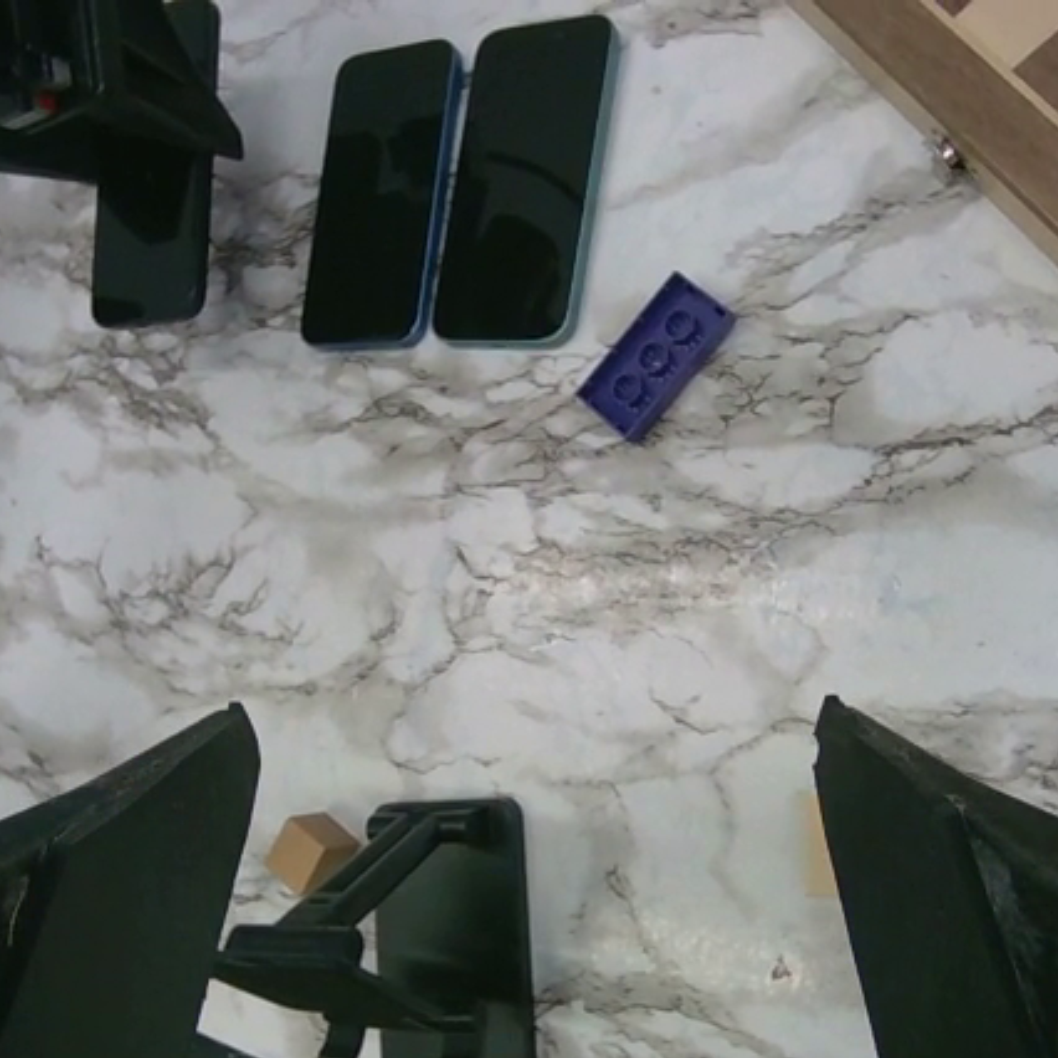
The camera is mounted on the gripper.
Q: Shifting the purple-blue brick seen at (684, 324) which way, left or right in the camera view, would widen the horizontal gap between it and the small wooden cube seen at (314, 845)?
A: Right.
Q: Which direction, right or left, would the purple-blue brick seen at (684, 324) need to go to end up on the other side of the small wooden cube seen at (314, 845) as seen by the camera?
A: Left.
